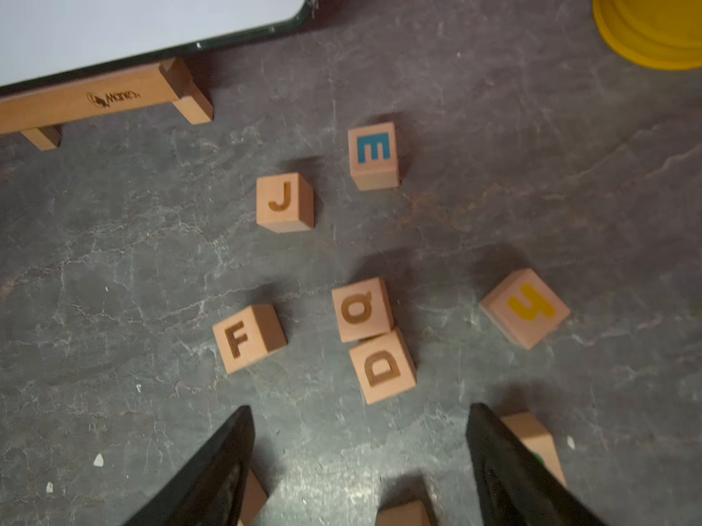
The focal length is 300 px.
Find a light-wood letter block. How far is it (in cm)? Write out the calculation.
Location: (522, 305)
Opposite edges: (501, 330), (548, 286)
Span in pixels = √((548 - 501)² + (330 - 286)²) = 64 px
Real span ≈ 3.2 cm
Distance = focal length × real span / span in pixels = 300 × 3.2 / 64 = 15.0 cm
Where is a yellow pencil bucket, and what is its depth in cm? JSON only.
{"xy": [665, 33], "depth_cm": 16.4}
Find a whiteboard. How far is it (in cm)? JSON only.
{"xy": [10, 42], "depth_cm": 18.9}
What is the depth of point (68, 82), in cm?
20.9
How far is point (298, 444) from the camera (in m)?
0.20
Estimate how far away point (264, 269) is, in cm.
21.7
